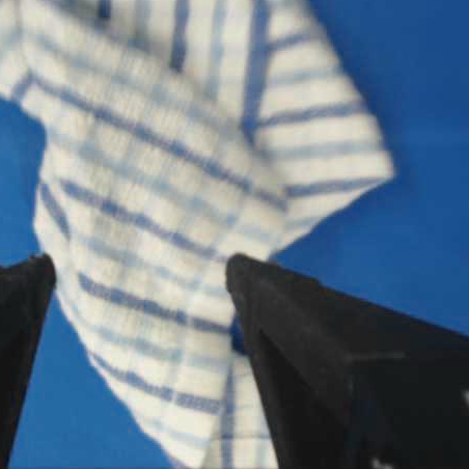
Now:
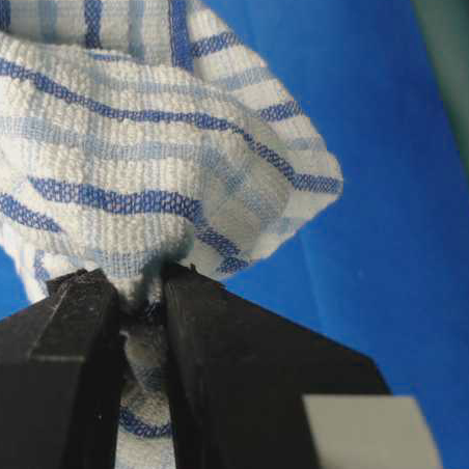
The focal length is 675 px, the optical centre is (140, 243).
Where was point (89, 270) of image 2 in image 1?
moved
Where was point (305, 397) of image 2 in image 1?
on the gripper
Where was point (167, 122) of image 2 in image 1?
moved
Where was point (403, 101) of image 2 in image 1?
out of view
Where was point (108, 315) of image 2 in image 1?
on the gripper
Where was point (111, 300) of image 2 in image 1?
on the gripper
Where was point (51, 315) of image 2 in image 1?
on the gripper
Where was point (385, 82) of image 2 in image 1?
out of view
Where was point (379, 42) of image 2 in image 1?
out of view
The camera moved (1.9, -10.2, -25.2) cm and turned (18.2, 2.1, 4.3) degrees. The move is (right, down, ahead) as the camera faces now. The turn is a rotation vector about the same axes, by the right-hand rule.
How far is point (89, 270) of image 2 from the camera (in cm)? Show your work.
Match in image 1: it moved, so can't triangulate
Depth by eye ≈ 13.8 cm
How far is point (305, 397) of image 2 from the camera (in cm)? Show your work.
Match in image 1: it moves with the camera, so can't triangulate
Depth by eye ≈ 7.9 cm
